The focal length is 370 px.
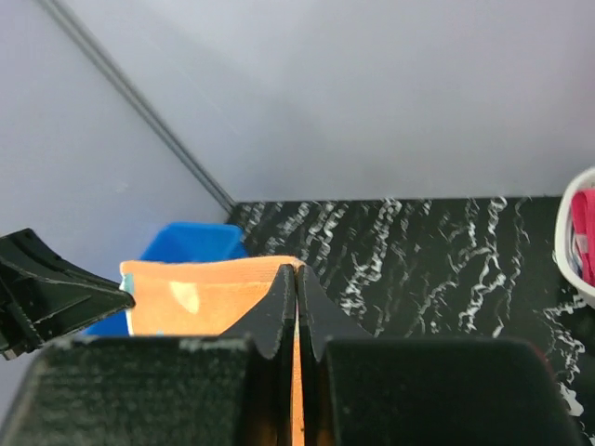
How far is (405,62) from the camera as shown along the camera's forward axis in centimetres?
55.8

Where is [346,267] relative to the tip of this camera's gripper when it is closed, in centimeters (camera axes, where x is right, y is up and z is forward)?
(9.6, -6.4, 61.2)

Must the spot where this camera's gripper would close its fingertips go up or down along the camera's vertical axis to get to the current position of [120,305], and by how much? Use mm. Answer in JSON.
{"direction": "down", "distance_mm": 50}

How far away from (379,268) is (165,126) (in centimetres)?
65.7

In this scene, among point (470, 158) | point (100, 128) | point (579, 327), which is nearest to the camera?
point (579, 327)

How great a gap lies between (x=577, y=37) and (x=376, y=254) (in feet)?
1.504

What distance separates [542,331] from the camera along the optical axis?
51.4cm

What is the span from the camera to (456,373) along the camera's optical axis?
32 millimetres

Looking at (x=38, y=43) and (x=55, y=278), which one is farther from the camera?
(x=38, y=43)

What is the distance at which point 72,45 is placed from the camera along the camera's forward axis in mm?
787

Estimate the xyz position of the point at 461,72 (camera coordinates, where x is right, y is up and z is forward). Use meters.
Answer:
(0.239, 0.229, 0.537)

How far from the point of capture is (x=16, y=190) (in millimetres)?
725

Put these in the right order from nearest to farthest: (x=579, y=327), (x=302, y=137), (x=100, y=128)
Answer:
(x=579, y=327) → (x=302, y=137) → (x=100, y=128)

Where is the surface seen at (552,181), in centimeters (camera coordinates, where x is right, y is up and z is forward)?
(43.6, 7.9, 62.4)

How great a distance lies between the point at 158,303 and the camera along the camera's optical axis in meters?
0.294

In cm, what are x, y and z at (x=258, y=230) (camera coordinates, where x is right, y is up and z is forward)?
(-11.4, -1.0, 98.4)

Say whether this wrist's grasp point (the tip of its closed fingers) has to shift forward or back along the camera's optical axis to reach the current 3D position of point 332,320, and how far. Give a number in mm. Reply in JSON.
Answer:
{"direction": "back", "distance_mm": 60}

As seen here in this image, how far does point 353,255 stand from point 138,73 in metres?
0.639

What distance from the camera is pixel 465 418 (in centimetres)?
3.0

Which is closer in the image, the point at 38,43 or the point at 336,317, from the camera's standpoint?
the point at 336,317

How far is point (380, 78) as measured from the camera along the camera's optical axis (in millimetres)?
597

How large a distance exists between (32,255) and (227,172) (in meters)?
0.720

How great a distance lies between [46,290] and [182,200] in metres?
0.737

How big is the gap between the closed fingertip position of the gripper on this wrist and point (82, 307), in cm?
25.8

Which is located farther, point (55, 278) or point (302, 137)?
point (302, 137)

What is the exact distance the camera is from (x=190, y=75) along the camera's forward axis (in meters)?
0.766

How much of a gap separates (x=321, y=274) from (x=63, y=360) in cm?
75.5
